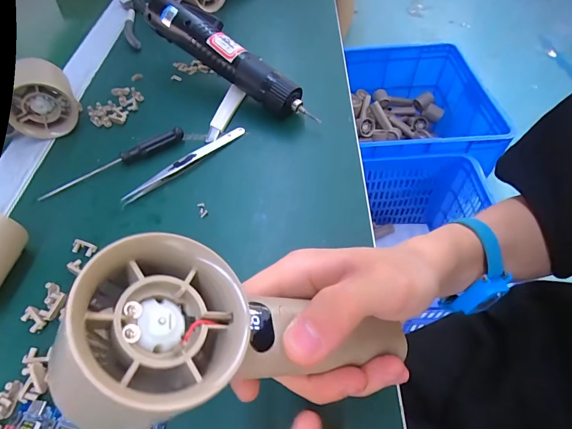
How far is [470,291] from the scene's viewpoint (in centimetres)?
24.7

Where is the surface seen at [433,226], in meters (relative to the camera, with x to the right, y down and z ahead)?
(0.479, 0.040, 1.124)

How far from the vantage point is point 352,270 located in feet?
0.562

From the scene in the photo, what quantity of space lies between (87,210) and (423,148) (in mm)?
791

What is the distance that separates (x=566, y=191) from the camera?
239 millimetres

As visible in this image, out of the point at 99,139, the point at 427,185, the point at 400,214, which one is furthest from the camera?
the point at 400,214

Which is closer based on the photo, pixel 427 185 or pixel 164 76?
pixel 164 76

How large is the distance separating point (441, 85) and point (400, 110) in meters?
0.159

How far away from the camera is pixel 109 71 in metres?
0.414

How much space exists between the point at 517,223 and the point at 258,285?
220mm

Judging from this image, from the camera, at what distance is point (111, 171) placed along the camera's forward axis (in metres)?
0.314

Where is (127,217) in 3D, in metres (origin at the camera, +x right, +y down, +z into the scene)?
(-0.131, 0.002, 0.285)

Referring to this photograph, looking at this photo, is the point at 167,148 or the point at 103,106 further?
the point at 103,106

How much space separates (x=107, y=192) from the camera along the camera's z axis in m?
0.302

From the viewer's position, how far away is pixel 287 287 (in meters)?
0.170

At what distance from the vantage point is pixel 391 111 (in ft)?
4.115

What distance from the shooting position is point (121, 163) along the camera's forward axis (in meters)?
0.315

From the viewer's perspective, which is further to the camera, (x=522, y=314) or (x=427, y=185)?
(x=427, y=185)

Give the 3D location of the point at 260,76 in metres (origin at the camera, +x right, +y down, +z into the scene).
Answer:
(-0.025, -0.136, 0.340)

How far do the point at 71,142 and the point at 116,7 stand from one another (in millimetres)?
279

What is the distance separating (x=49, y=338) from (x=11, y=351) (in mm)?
22

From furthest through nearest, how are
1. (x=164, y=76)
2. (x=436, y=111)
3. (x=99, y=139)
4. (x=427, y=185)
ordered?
(x=436, y=111)
(x=427, y=185)
(x=164, y=76)
(x=99, y=139)

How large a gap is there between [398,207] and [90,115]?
87.0 centimetres
